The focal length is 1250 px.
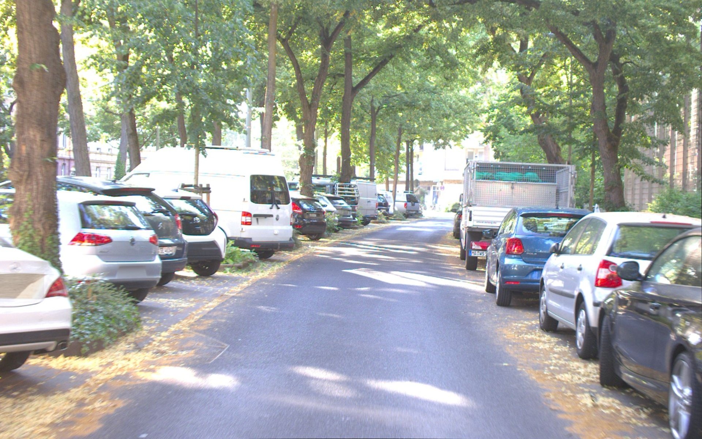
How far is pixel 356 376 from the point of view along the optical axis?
10876mm

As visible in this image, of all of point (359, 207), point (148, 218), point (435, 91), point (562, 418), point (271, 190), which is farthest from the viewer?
point (435, 91)

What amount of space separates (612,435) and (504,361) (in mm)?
3675

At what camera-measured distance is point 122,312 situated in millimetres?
13358

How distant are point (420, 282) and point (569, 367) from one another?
34.6ft

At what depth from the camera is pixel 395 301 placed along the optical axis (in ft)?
61.5

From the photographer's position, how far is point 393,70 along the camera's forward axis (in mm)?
54871

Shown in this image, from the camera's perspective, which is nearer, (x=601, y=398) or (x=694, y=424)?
(x=694, y=424)

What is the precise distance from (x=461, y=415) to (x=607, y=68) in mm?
26915

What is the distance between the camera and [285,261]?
28.7 m

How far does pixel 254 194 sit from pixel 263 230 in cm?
81

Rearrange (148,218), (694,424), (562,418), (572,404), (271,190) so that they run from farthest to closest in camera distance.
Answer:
(271,190) → (148,218) → (572,404) → (562,418) → (694,424)

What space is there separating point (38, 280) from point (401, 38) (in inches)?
1788

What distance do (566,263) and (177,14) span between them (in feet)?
42.3

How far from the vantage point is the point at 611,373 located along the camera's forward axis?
10248 millimetres

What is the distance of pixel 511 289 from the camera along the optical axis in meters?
17.6

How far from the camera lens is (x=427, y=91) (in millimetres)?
65829

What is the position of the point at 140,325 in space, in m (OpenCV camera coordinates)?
(-2.25, 1.18, 13.54)

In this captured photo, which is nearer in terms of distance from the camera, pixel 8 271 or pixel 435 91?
pixel 8 271

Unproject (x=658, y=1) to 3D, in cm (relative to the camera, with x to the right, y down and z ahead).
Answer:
(806, -551, 3258)

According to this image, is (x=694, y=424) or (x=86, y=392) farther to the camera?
(x=86, y=392)

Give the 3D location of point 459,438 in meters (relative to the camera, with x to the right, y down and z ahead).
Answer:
(0.73, 1.45, 8.20)

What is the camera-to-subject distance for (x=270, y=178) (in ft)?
90.3
